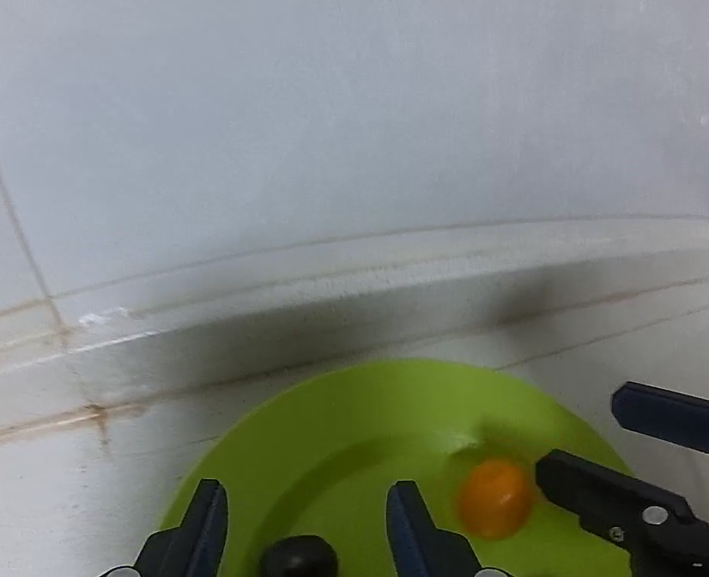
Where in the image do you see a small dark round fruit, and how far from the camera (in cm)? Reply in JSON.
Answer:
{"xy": [298, 571], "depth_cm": 13.3}

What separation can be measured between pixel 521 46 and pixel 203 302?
0.171 m

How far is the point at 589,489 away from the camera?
0.374 feet

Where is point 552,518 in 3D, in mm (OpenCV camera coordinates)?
(90, 95, 172)

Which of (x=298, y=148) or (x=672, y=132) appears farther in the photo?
(x=672, y=132)

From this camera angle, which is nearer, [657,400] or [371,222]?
[657,400]

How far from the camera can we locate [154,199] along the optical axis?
15.4cm

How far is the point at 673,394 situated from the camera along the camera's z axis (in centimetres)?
13.6

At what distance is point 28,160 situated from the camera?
122 mm

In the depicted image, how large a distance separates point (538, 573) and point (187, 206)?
0.201 m

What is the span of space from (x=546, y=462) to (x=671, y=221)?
269 millimetres

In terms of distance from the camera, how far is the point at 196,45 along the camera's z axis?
12.4 centimetres

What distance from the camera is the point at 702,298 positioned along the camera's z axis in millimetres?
335

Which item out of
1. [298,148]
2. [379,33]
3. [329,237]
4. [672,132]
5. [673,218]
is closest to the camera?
[379,33]

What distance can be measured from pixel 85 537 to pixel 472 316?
22.1 cm

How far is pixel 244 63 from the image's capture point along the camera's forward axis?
134mm

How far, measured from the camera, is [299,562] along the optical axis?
0.442ft

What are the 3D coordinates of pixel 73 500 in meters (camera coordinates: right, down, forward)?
(-0.121, 0.087, 0.158)
